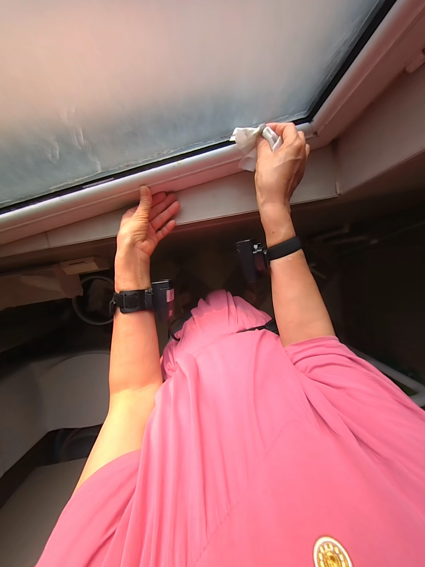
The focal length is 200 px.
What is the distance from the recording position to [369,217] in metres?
0.991

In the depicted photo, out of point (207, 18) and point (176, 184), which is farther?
point (176, 184)

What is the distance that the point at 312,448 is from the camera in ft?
0.589

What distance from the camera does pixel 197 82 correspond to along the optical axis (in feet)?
0.719

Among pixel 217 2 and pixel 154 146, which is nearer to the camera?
pixel 217 2

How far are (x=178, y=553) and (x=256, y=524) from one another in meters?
0.059

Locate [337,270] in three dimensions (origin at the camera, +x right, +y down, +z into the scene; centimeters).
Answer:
(78.6, -7.9, 123.5)

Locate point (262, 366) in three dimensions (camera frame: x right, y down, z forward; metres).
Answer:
(0.071, 0.117, 0.278)

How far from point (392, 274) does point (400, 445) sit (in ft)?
3.566

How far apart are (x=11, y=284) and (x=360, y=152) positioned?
0.955 m

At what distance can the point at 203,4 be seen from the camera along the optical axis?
0.176 meters

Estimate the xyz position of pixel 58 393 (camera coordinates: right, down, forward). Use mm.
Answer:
(-759, 543, 974)

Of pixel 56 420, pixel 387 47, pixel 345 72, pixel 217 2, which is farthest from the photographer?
pixel 56 420

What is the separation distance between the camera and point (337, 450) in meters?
0.172

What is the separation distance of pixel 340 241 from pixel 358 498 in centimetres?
126.9

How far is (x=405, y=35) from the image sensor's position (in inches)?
7.88

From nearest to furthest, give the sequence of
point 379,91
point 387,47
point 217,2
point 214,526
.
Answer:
point 214,526
point 217,2
point 387,47
point 379,91

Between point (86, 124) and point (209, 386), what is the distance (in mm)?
350

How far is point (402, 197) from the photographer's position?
85.4 cm

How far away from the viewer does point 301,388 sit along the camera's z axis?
0.232 m

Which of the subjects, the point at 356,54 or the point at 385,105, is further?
the point at 385,105

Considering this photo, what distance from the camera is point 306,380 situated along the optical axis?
0.242 m

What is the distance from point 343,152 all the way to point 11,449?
149.7cm
